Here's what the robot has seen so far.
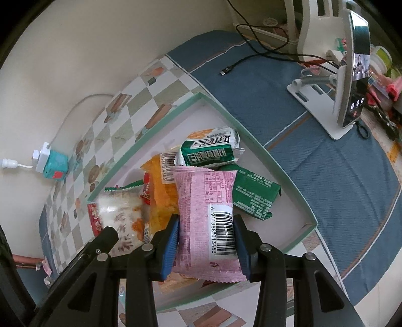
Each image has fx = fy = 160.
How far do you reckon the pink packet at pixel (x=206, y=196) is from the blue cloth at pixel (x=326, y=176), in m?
About 0.156 m, straight-line.

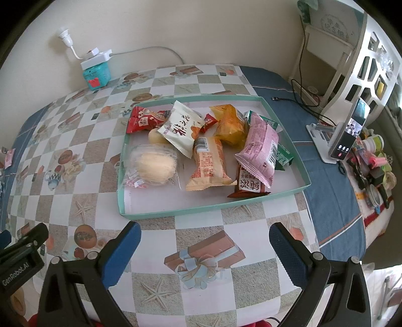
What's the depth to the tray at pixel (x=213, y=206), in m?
About 0.193 m from the camera.

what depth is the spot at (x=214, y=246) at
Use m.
Estimated at 0.190 m.

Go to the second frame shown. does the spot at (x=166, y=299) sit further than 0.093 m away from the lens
yes

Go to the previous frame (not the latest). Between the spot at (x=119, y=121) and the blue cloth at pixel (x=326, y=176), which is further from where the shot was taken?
Probably the spot at (x=119, y=121).

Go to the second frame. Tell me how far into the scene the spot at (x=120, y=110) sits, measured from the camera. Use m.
I'd estimate 0.311 m.

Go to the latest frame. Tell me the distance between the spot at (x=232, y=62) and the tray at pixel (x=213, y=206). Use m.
My estimate is 0.543 m.

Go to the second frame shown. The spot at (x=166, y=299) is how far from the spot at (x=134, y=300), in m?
~0.046 m

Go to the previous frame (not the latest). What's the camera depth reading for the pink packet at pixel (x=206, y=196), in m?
That's 0.116 m.

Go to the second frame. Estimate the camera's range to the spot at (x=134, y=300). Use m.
Roughly 0.141 m.

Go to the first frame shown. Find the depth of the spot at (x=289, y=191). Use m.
The camera is 0.150 m from the spot at (x=289, y=191).

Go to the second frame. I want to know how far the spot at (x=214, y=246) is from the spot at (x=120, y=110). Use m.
approx 0.355 m

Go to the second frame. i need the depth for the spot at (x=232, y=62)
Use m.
Its depth is about 0.455 m.

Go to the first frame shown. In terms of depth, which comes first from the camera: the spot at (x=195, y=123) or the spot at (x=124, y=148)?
The spot at (x=195, y=123) is in front.

